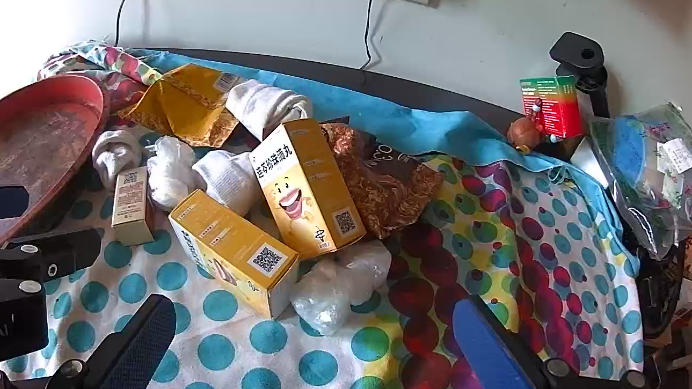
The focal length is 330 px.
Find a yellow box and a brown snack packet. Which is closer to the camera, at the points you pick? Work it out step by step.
Yellow box: at (314, 211), depth ≈ 20.1 cm
Brown snack packet: at (391, 187), depth ≈ 23.2 cm
Comparison: 20.1 < 23.2
Closer to the camera: yellow box
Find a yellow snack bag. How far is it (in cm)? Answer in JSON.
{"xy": [186, 104], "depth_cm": 31.4}
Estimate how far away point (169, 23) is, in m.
0.443
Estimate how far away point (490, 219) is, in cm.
27.5
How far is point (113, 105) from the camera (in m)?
0.362
